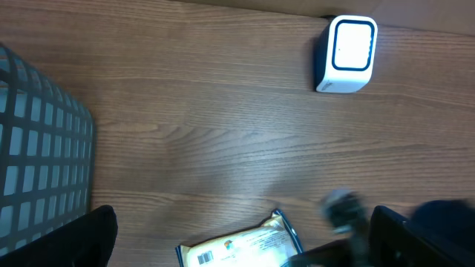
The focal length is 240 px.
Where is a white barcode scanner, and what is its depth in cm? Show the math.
Pixel: (345, 47)
Endpoints: (339, 92), (348, 16)
Size in the image = sqrt((348 - 339)^2 + (92 - 16)^2) = 77 px
Actual size ≈ 13.5 cm
Distance = focal length * actual size / size in the image = 240 * 13.5 / 77 = 42.1 cm
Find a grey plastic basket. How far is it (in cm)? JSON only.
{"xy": [47, 122], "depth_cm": 26.9}
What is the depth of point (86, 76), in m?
0.445
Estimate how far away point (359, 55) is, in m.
0.423
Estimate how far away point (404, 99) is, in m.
0.503
